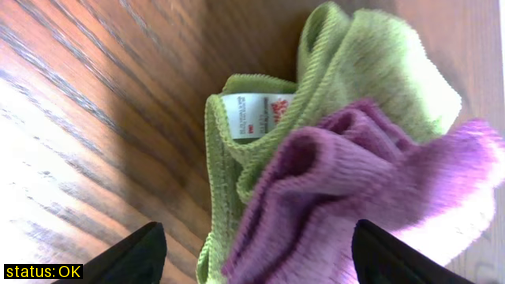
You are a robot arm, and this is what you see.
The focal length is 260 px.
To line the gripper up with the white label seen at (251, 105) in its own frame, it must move 3.6 cm up.
